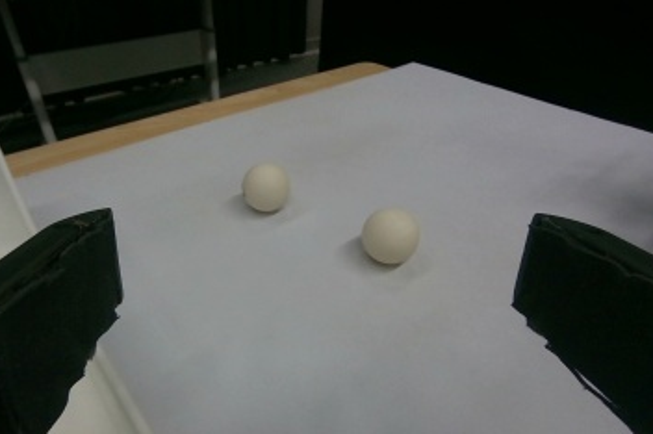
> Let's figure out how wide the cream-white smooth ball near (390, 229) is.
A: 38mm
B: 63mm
A: 38mm
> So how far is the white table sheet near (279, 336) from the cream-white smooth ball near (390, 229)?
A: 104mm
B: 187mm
A: 104mm
